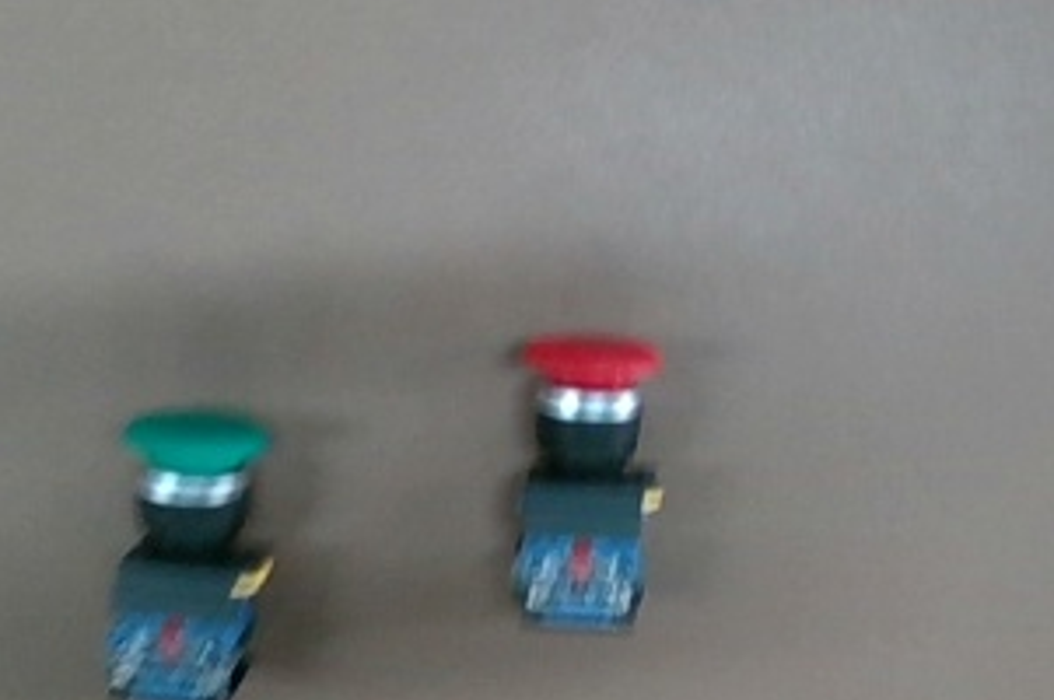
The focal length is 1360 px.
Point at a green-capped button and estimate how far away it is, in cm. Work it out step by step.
Location: (187, 439)
Endpoints: (127, 442), (271, 442)
Apparent size = 271 - 127 = 144 px
True size ≈ 3.7 cm
Distance = focal length * true size / apparent size = 1360 * 3.7 / 144 = 34.9 cm
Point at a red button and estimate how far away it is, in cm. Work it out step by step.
Location: (576, 362)
Endpoints: (527, 362), (663, 362)
Apparent size = 663 - 527 = 136 px
True size ≈ 3.7 cm
Distance = focal length * true size / apparent size = 1360 * 3.7 / 136 = 37.0 cm
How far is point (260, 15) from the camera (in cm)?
37.4
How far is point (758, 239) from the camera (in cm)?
39.3
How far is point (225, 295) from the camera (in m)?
0.384
